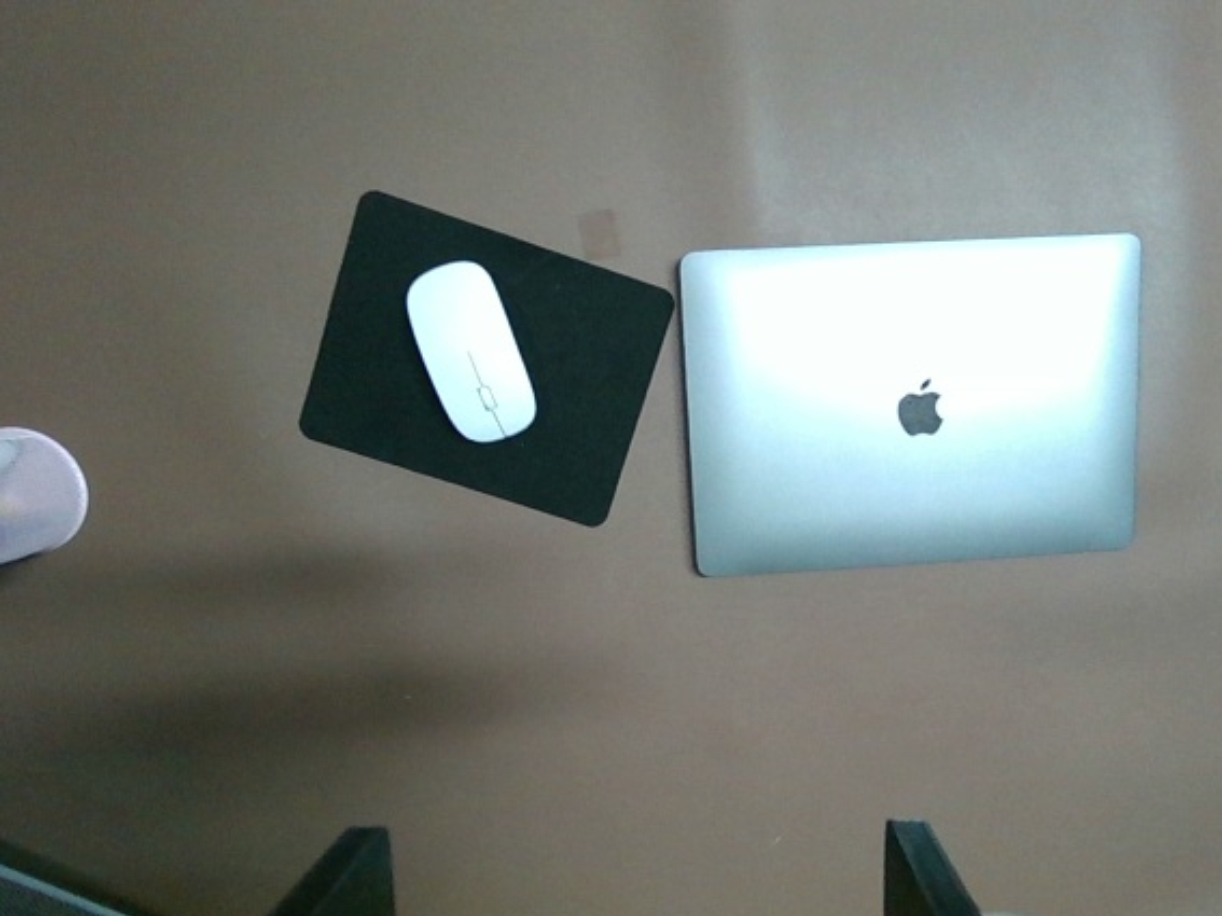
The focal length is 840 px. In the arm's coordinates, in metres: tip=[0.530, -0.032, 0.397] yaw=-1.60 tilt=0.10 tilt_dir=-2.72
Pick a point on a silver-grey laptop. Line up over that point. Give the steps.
Silver-grey laptop: pixel (908, 404)
Going straight down, the gripper lands at: (655, 514)
Gap right in the image ≈ 0.169 m
Gap up in the image ≈ 0.070 m
Image right, in the arm's axes = (cos(yaw), sin(yaw)) = (cos(-1.60), sin(-1.60)) = (-0.029, -1.000)
Image up, in the arm's axes = (-sin(yaw), cos(yaw)) = (1.000, -0.029)
Move = gap right * image right + gap up * image up = 0.169 * (-0.029, -1.000) + 0.070 * (1.000, -0.029) = (0.065, -0.171) m
Goal = tip + move = (0.530, -0.032) + (0.065, -0.171) = (0.595, -0.203) m
Length of the move = sqrt(0.065^2 + (-0.171)^2) = 0.183 m
Lined up before moving (within 0.02 m)? 0.183 >= 0.02, so no
